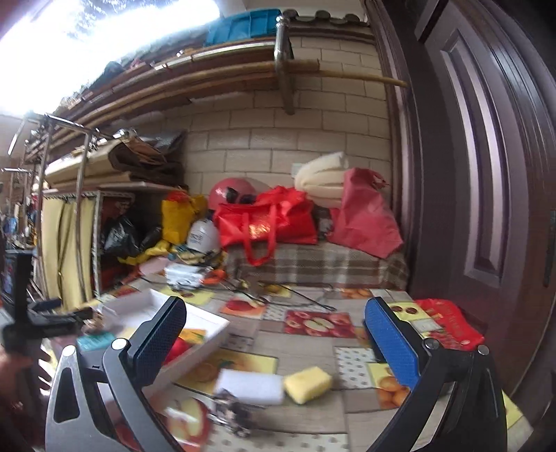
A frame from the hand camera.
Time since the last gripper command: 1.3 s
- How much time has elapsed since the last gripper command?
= 1.3 s
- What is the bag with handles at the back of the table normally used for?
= Carrying belongings
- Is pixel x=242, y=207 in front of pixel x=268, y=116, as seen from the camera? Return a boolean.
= true
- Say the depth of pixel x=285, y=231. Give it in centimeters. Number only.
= 78.8
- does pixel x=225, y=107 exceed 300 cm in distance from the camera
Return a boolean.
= false
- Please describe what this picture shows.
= The picture shows a cluttered room with a table covered by a patterned cloth, on which various items rest, with bags against a tiled wall behind it and dark gripper fingers in the foreground.
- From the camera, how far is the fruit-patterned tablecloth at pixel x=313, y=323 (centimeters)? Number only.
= 45.8
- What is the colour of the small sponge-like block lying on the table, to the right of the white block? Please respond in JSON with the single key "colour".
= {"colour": "yellow"}
